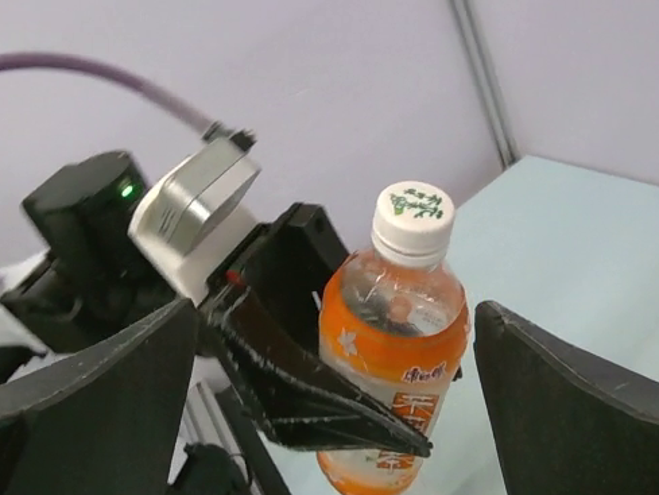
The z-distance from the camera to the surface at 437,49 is 915 mm.
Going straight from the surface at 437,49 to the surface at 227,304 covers 805 mm.
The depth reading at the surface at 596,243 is 757 mm.
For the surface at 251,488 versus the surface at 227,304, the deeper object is the surface at 251,488.
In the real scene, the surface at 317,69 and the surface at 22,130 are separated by 429 mm, point to point.
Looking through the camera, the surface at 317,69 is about 837 mm away.
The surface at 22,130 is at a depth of 687 mm.
